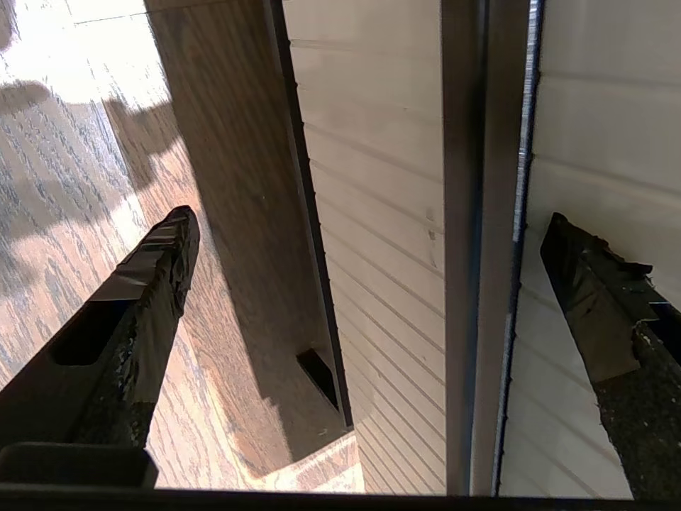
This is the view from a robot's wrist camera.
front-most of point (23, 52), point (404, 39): point (404, 39)
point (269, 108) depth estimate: 36.3 centimetres
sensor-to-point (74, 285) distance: 33.9 centimetres
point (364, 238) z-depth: 23.6 centimetres
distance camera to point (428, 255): 18.6 centimetres
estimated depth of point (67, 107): 29.4 centimetres
